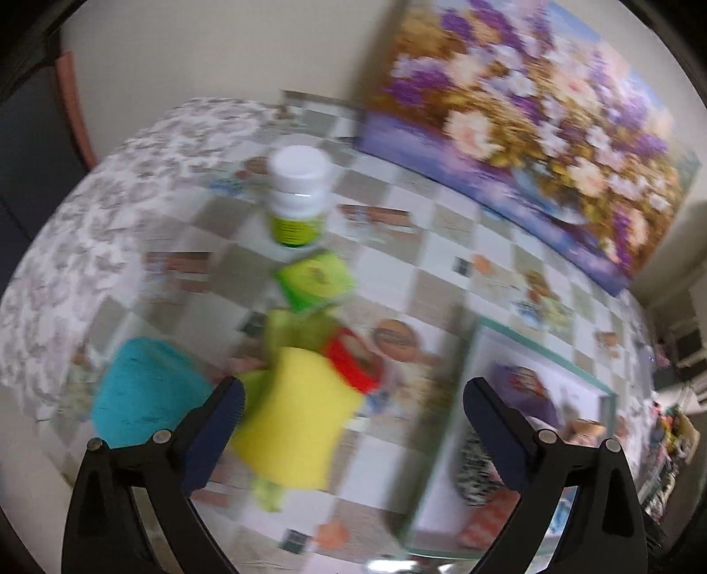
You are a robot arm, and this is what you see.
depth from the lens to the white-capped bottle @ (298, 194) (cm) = 20.8
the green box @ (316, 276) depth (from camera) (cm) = 24.4
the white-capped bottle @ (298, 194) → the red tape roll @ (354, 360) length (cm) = 14.0
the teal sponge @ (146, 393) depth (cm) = 11.7
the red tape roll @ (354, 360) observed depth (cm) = 19.7
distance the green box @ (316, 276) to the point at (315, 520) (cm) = 21.8
